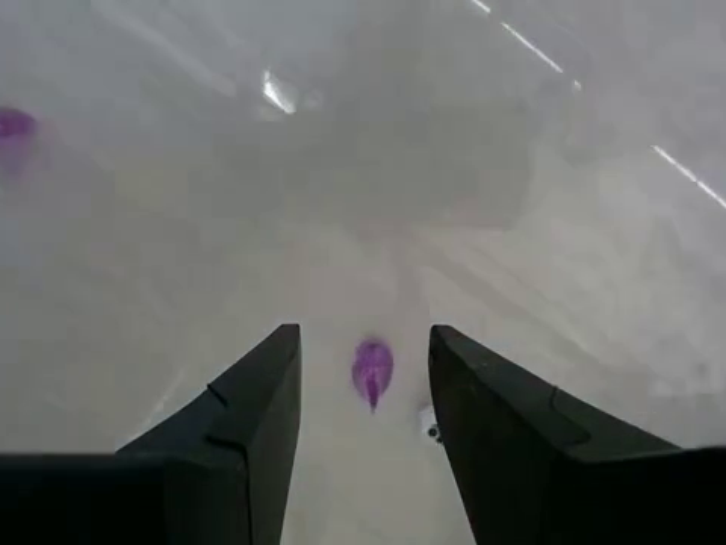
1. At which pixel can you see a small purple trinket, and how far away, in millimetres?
(371, 368), 180 millimeters
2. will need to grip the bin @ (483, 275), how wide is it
can't see any bin
